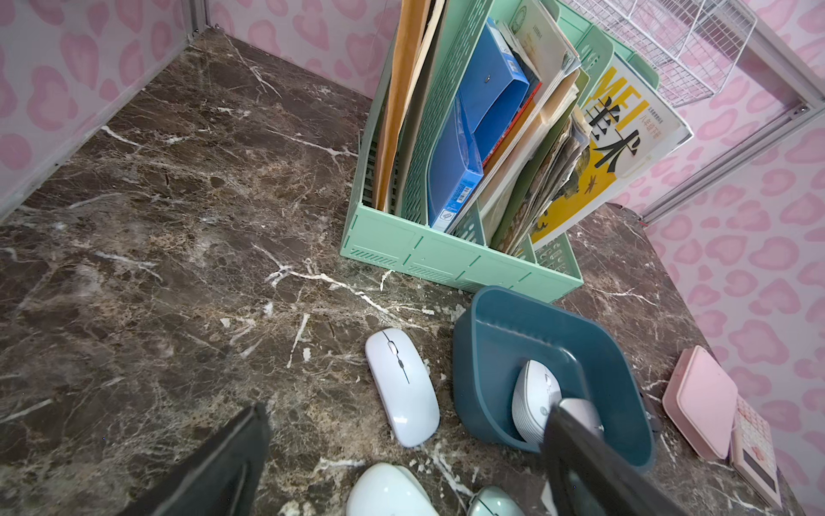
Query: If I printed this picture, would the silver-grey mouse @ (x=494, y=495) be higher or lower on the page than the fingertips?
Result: lower
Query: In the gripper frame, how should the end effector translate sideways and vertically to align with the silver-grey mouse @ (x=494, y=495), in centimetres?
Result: right 9.1 cm; down 23.7 cm
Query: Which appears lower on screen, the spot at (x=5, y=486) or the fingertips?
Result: the spot at (x=5, y=486)
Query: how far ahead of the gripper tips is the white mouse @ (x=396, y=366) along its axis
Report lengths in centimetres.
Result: 15.7 cm
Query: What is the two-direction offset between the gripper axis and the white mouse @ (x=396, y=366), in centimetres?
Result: left 0.6 cm; down 14.2 cm
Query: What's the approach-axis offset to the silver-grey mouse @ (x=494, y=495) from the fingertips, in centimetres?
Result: 9.2 cm
